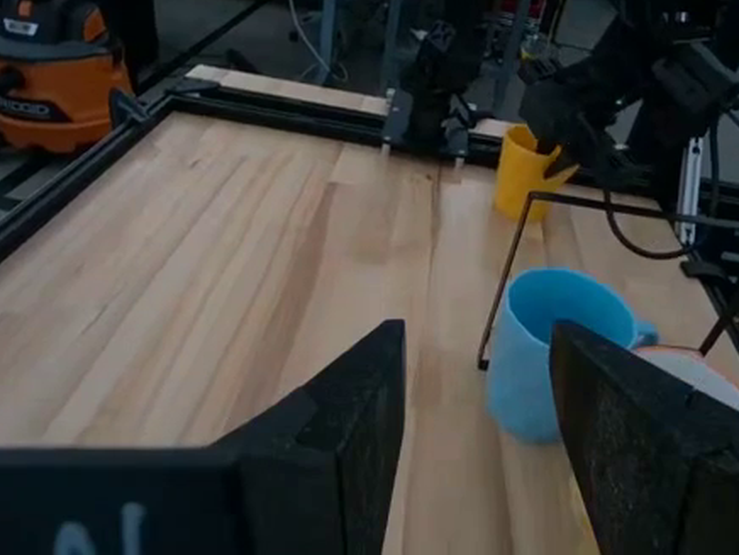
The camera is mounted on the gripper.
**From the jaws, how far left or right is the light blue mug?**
Right: 0.075m.

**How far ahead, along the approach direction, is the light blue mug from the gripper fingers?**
0.279m.

